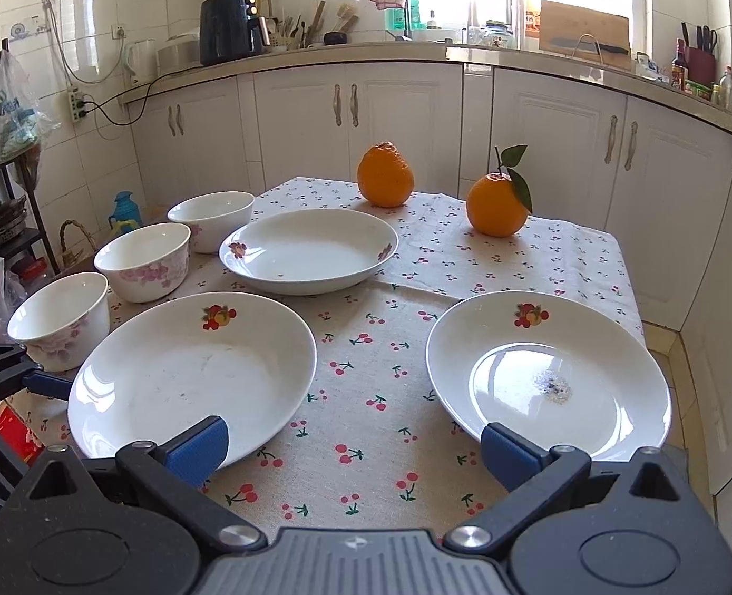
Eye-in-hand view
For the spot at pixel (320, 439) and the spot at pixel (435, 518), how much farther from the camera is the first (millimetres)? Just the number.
46

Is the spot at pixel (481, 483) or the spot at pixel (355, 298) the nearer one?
spot at pixel (481, 483)

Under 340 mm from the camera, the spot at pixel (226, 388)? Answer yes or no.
yes

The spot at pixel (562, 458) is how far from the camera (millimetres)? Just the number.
80

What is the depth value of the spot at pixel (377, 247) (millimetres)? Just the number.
412

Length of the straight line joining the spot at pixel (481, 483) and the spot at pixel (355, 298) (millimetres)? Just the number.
208

